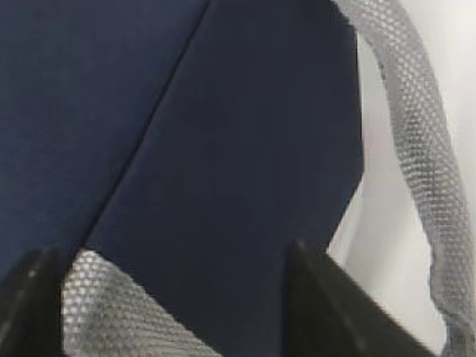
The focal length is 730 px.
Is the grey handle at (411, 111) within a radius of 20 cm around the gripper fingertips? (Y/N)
Y
